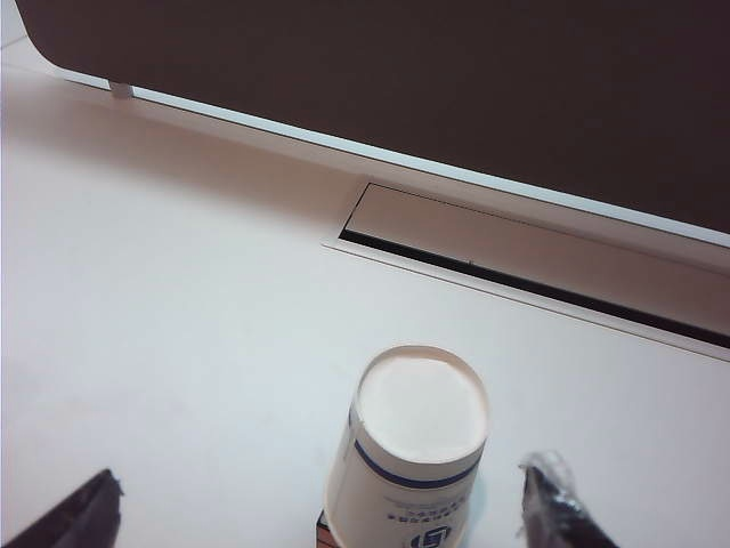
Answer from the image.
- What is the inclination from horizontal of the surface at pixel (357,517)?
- roughly 85°
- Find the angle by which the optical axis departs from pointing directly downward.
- roughly 44°
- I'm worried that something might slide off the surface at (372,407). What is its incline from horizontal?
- roughly 6°
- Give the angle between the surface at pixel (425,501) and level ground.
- roughly 81°
